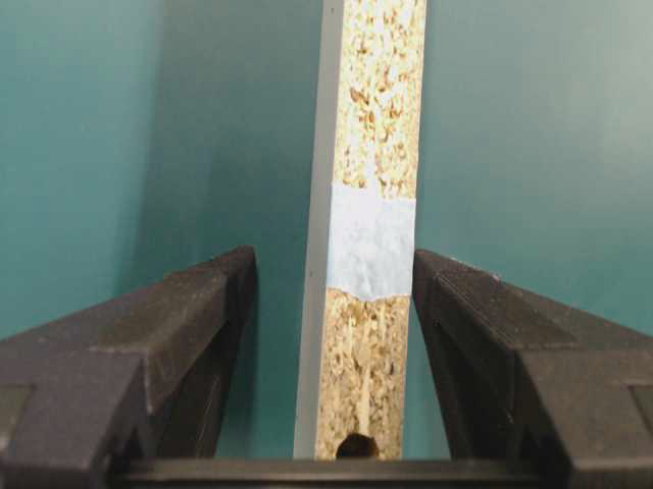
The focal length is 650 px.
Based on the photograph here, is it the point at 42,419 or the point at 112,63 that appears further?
the point at 112,63

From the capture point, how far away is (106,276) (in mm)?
126

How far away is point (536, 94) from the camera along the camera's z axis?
0.128 metres

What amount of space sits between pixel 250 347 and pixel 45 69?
68 mm

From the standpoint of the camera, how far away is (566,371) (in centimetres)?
7.3

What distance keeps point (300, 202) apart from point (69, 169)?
4.5cm

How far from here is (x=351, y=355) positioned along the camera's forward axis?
0.257 feet

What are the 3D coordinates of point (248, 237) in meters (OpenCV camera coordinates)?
(-0.013, -0.001, 0.128)

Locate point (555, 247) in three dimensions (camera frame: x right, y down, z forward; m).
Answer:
(0.048, 0.001, 0.129)

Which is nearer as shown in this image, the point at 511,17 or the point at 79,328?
the point at 79,328

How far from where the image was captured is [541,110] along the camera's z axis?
12.9 centimetres

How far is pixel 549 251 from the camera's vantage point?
0.129 metres

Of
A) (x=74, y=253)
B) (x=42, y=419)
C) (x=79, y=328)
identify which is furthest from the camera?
(x=74, y=253)

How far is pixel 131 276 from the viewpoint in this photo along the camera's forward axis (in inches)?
4.99

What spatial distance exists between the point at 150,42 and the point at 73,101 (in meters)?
0.019

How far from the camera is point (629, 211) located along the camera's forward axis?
13.1 centimetres

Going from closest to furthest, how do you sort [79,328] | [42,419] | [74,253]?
[42,419]
[79,328]
[74,253]

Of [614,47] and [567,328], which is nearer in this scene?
[567,328]

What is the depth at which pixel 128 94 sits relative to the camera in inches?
4.98

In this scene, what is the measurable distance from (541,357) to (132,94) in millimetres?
91

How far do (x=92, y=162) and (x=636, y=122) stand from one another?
109mm

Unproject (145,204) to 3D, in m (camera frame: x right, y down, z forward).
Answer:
(-0.033, -0.007, 0.126)

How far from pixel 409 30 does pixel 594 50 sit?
0.214ft
